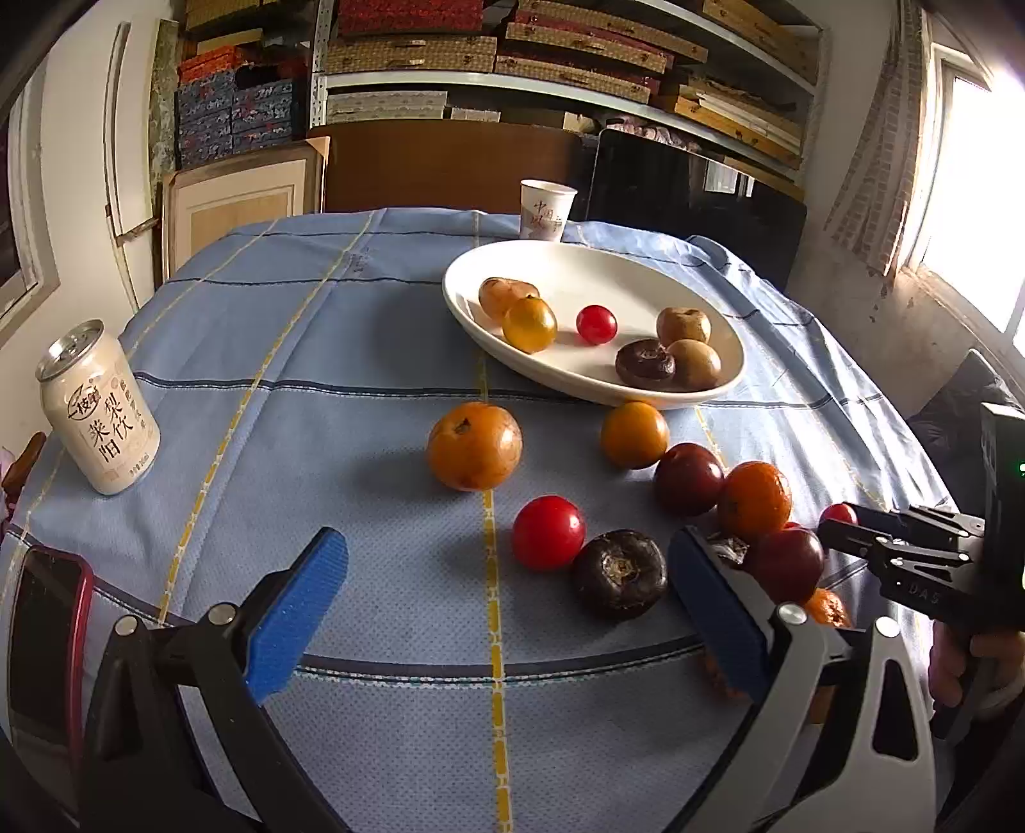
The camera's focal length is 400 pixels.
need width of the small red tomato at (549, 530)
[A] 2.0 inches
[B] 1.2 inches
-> [B] 1.2 inches
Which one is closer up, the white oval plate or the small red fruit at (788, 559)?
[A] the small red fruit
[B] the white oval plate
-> [A] the small red fruit
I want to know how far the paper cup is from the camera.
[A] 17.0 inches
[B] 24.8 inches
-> [A] 17.0 inches
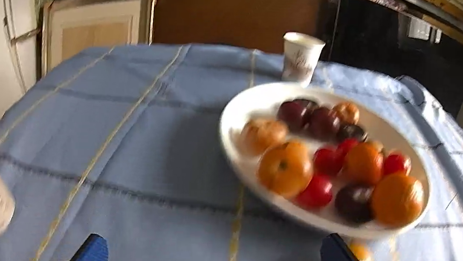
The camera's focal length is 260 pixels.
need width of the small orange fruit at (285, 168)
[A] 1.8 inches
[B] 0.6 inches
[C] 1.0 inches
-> [A] 1.8 inches
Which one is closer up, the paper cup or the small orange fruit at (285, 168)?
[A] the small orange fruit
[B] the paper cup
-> [A] the small orange fruit
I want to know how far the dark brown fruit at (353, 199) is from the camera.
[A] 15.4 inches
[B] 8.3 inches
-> [B] 8.3 inches
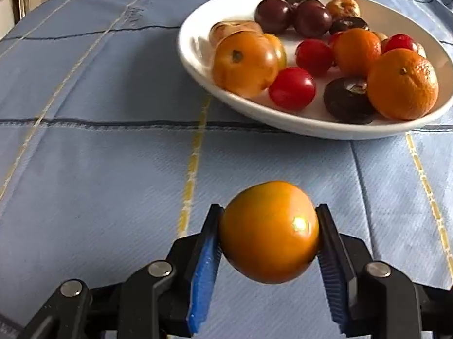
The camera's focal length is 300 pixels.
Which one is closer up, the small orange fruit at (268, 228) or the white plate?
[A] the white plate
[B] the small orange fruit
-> [B] the small orange fruit
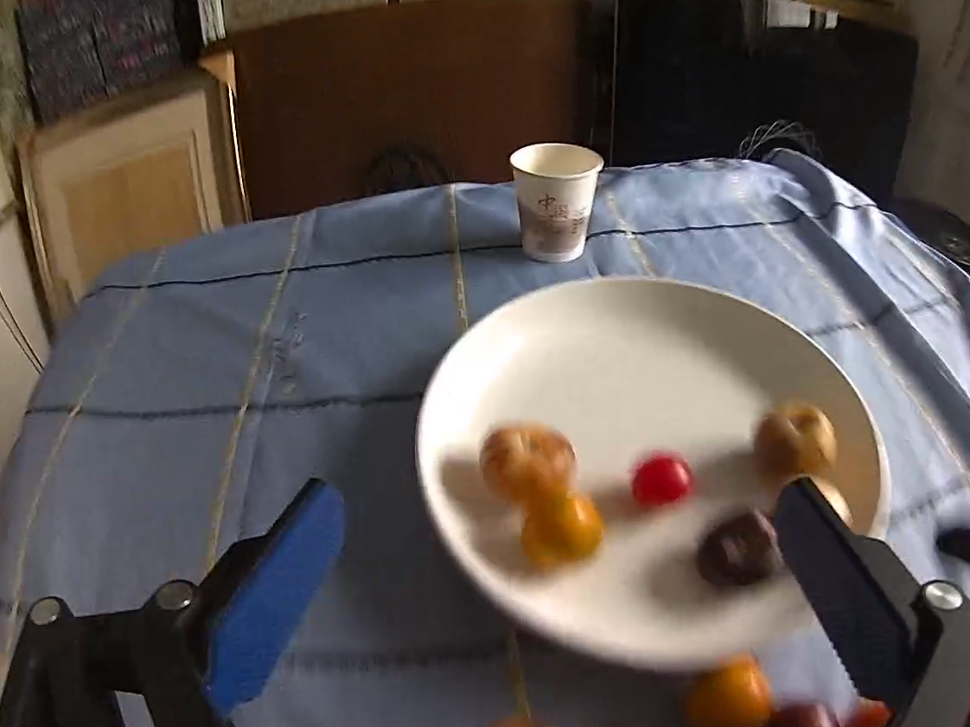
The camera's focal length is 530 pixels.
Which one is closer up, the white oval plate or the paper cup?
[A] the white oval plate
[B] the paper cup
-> [A] the white oval plate
